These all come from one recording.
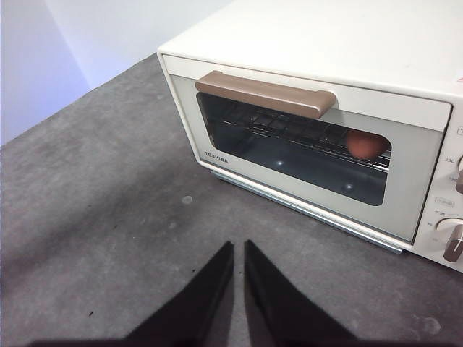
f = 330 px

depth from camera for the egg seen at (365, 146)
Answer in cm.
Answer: 30.8 cm
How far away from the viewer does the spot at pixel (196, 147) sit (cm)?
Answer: 46.1 cm
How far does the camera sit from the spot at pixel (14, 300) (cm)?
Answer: 39.9 cm
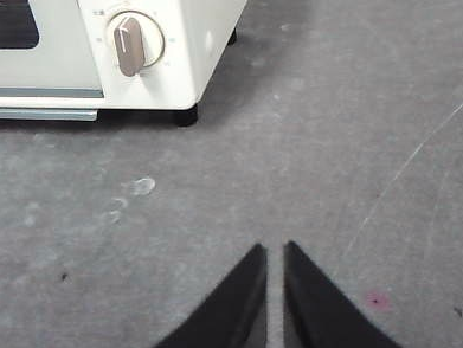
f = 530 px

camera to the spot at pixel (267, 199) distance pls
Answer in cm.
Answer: 32.2 cm
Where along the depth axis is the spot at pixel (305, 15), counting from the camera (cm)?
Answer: 54.5 cm
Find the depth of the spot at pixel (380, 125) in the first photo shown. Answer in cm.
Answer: 25.7 cm
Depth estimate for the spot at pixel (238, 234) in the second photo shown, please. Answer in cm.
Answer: 30.1 cm
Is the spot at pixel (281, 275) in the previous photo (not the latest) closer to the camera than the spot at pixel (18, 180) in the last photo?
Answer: yes
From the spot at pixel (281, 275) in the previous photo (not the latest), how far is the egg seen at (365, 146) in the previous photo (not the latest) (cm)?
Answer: 24.8 cm
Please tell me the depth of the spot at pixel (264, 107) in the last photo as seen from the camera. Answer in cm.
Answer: 40.5 cm
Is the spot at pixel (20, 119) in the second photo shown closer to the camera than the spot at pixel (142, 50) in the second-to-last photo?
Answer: yes
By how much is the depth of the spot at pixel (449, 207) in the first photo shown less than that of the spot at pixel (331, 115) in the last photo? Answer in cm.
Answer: 12.4 cm
